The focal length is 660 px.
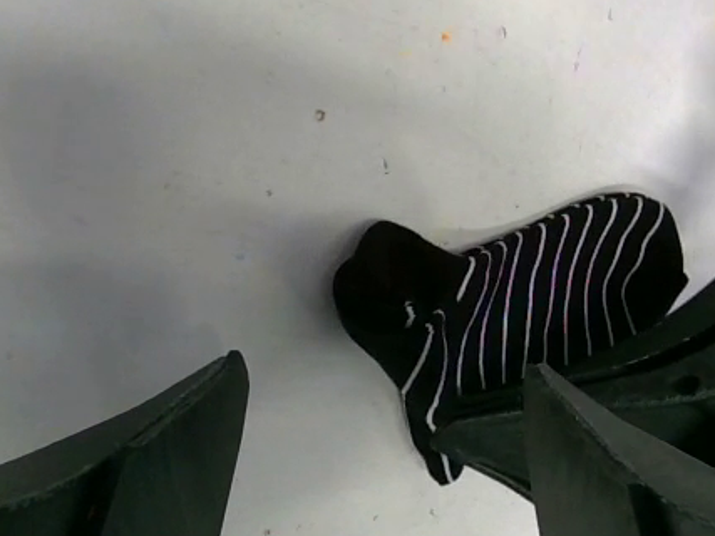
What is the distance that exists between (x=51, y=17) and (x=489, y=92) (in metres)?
0.117

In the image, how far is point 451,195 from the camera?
199 mm

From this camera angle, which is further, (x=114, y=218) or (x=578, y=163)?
(x=578, y=163)

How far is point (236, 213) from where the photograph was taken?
16.1cm

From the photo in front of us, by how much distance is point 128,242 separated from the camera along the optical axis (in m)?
0.149

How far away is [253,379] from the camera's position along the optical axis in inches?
7.09

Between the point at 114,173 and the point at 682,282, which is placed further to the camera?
the point at 682,282

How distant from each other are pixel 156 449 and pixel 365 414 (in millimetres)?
119

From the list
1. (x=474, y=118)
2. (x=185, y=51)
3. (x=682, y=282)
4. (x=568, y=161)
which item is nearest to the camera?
(x=185, y=51)

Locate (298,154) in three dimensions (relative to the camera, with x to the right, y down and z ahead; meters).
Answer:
(-0.014, -0.028, 0.166)

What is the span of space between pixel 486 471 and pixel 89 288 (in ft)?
0.446

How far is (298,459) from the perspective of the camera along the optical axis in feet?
0.655

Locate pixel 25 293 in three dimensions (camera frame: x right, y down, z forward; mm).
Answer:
(-68, 6, 140)

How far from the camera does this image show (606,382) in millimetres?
205

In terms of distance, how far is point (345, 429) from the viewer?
0.207 m

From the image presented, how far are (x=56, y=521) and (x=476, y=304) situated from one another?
0.161m

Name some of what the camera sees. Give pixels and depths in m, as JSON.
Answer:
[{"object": "white table", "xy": [129, 92], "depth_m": 0.139}]

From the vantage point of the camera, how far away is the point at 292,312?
0.590 ft
